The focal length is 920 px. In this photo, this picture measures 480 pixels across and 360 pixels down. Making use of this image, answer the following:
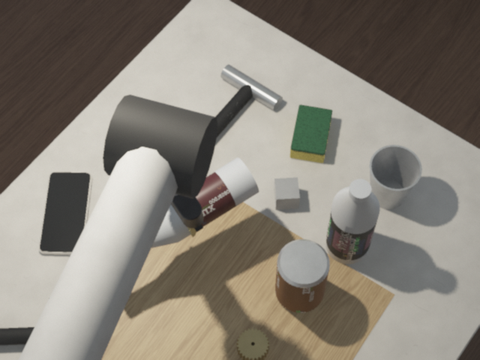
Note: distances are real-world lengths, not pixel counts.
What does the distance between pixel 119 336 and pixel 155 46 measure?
52.7 centimetres

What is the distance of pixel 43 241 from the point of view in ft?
4.64

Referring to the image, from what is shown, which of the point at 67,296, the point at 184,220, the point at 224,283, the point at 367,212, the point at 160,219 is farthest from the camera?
the point at 224,283

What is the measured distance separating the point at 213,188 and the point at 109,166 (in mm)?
290

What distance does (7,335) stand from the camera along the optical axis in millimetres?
1325

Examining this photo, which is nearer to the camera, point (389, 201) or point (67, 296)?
point (67, 296)

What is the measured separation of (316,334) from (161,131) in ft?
1.58

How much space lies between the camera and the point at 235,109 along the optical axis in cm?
150.9

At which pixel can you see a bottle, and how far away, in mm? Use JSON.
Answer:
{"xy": [352, 223], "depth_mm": 1285}

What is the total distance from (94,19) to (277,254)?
52.51 inches

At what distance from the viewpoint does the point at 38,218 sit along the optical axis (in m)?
1.44

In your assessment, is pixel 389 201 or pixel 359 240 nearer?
pixel 359 240

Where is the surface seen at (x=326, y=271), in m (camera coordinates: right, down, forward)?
(0.121, 0.127, 1.280)

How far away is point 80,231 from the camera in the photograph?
1422 mm

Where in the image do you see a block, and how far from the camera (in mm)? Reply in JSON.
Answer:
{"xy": [286, 193], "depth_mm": 1419}

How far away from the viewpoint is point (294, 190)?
1.42m

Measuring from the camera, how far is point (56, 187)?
57.44 inches

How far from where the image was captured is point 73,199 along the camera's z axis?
1448mm

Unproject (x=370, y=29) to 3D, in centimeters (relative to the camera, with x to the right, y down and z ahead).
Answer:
(35.6, -41.2, 251.1)
